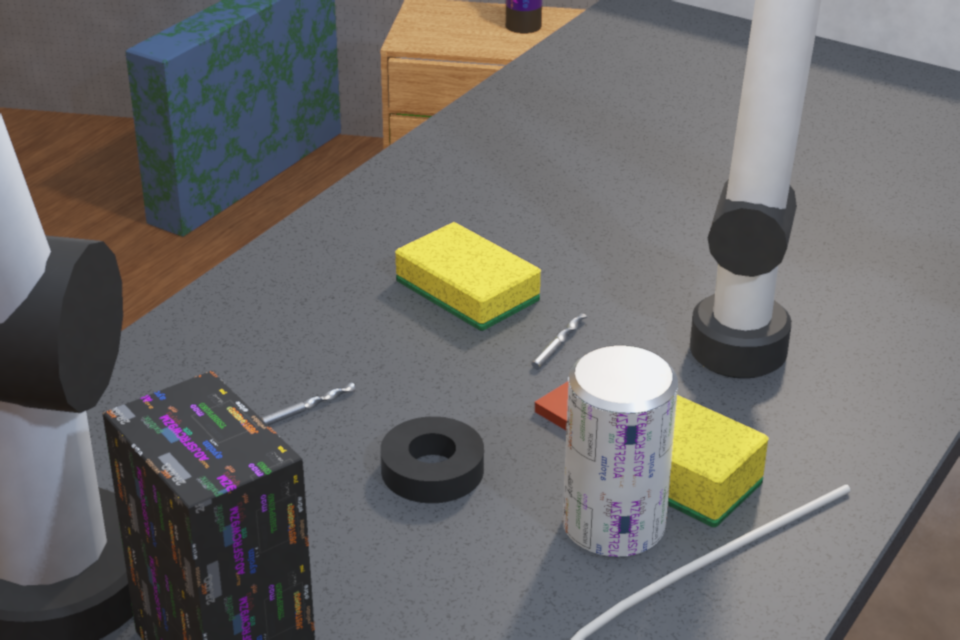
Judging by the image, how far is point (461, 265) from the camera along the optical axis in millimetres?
1281

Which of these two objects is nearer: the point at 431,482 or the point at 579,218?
the point at 431,482

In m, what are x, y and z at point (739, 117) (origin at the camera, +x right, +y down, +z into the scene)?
(0.175, -0.137, 1.124)

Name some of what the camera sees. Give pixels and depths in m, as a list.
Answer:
- box (210, 517): 0.850 m

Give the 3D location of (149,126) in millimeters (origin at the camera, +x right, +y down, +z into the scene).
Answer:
(-606, -355, 3055)

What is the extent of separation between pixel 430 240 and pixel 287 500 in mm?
466

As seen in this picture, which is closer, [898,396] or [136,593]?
[136,593]

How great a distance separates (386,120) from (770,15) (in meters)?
1.694

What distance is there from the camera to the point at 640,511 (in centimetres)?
102.7

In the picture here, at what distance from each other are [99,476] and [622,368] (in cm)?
36.4

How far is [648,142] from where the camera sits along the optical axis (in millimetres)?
1511

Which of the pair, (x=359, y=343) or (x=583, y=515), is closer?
(x=583, y=515)

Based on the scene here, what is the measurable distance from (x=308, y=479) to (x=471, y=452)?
111mm

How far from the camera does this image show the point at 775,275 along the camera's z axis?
1.188 m

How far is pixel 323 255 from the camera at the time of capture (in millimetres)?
1348

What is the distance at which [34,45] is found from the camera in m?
3.505

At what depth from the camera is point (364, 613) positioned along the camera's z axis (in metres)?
1.008

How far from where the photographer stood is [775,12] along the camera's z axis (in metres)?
1.064
